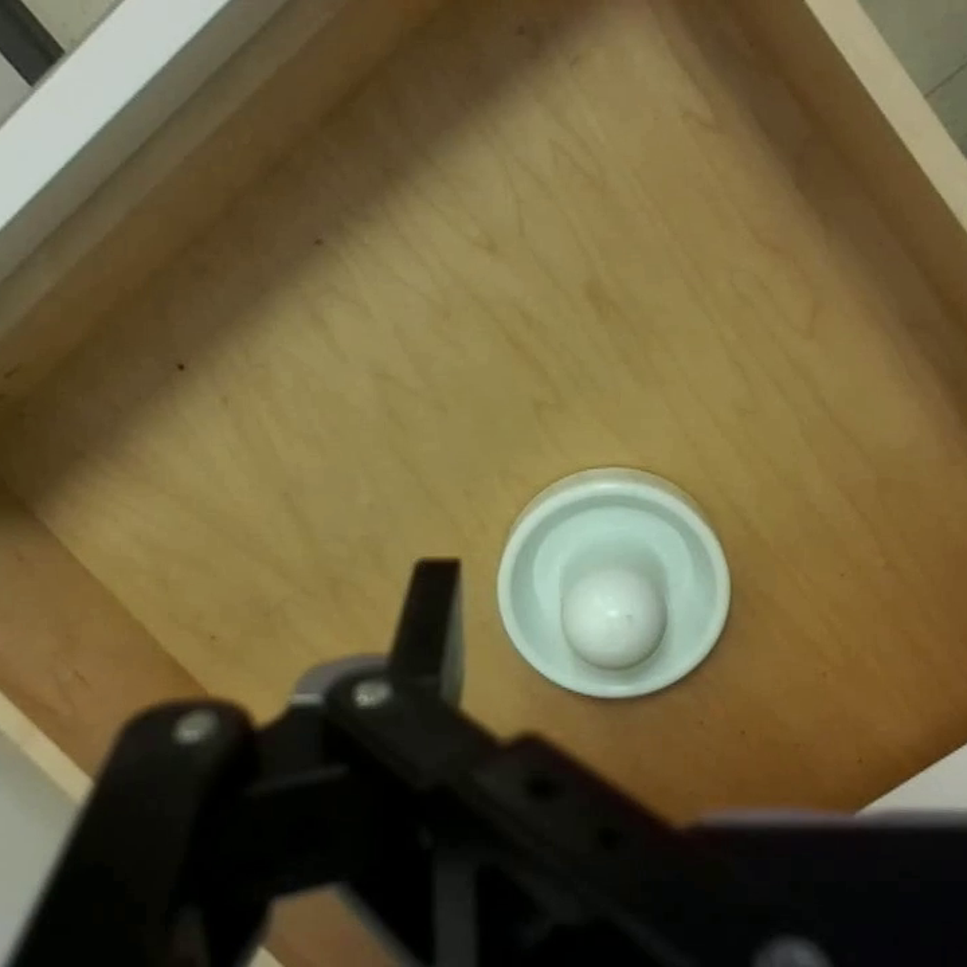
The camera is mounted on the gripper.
Where the pale mint-green round dish at (614, 523) currently is, that's where the pulled-out light-brown wooden drawer at (492, 335) should go; what's the move in the camera's left/right, up/down and forward/back directions? A rough figure will do. Right: 2 in / down: 3 in / forward: 0 in
With the gripper fingers opening to 8 in, is the pale mint-green round dish at (614, 523) narrow enough to fit between them? (yes/no) Yes
